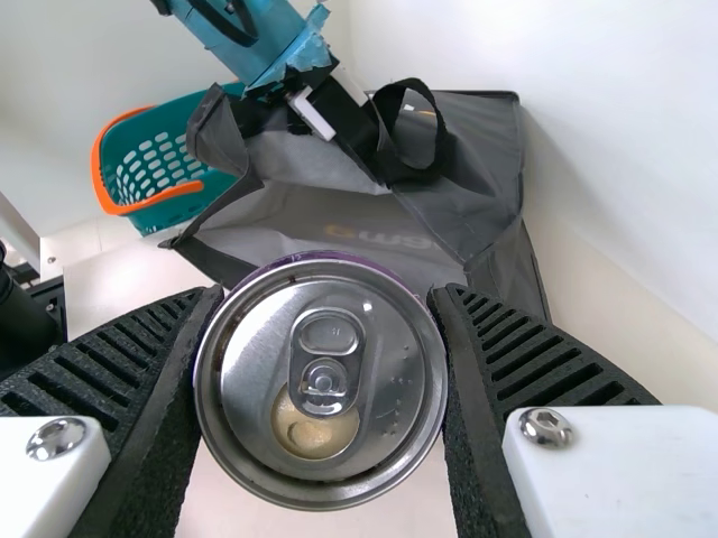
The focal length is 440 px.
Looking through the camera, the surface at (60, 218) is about 0.82 metres away.
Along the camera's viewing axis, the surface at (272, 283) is 0.09 metres out.
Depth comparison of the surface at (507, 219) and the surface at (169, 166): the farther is the surface at (169, 166).
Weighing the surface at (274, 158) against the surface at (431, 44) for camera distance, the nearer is the surface at (274, 158).
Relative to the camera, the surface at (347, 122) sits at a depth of 0.29 metres.
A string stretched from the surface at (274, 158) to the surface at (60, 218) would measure 0.71 metres.
